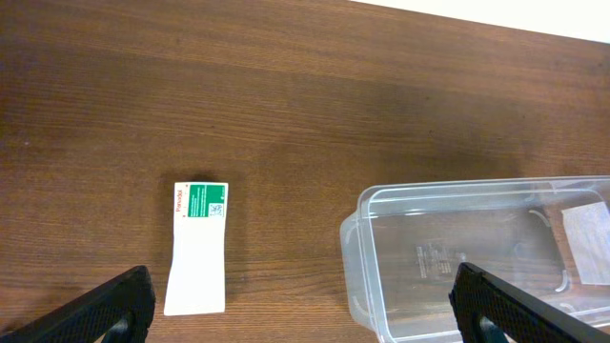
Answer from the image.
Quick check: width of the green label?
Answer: 3.3 cm
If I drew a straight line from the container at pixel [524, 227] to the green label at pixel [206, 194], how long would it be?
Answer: 39.7 cm
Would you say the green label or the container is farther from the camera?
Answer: The container
